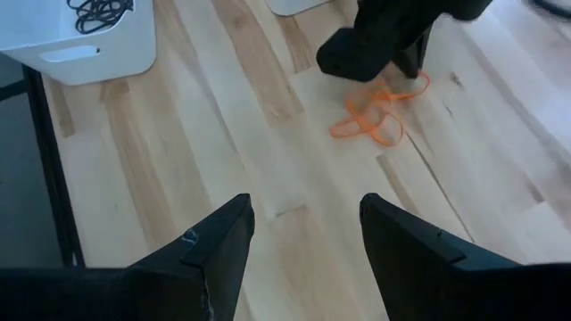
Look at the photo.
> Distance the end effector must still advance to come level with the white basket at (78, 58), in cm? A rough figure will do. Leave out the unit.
23
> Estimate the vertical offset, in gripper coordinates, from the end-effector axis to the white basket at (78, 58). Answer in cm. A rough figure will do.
up: 5
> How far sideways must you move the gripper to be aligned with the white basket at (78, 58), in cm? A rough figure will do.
left: 23
